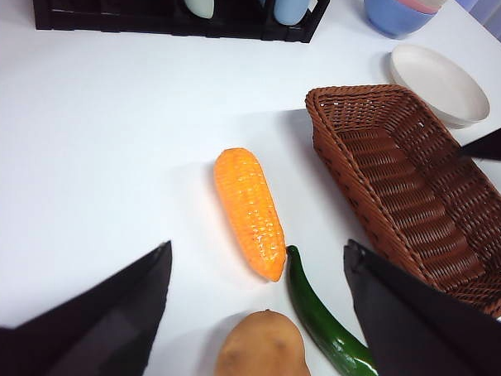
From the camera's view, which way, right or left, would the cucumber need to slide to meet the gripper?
left
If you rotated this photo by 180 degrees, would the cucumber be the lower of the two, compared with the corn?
no
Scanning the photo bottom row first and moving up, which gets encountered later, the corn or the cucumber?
the corn
